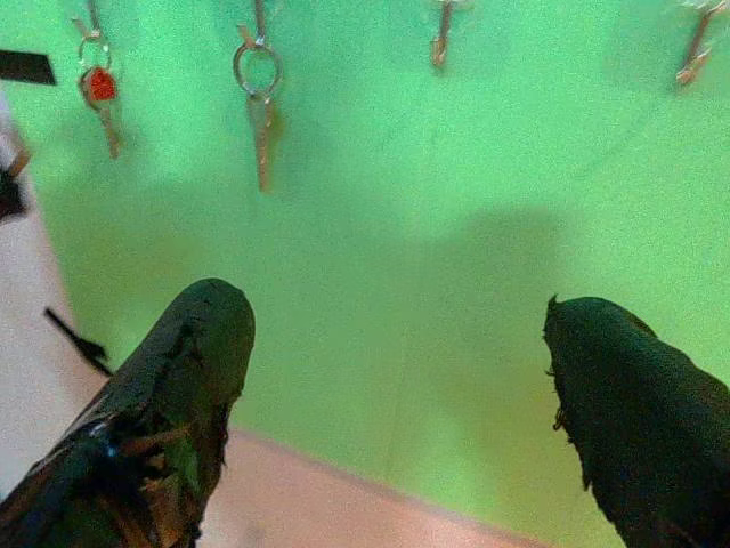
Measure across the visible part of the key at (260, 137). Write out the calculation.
Real size ≈ 5.2 cm
Edges: (260, 95), (260, 190)
Size in the image = 190 − 95 = 95 px
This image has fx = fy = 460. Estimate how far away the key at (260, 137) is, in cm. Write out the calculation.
Distance = focal length × real size ÷ size in the image = 460 × 5.2 ÷ 95 = 25.2 cm
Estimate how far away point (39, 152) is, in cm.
32.9
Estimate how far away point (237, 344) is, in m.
0.092
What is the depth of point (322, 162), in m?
0.244
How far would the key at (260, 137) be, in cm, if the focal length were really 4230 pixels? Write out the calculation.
Distance = focal length × real size ÷ size in the image = 4230 × 5.2 ÷ 95 = 231.5 cm
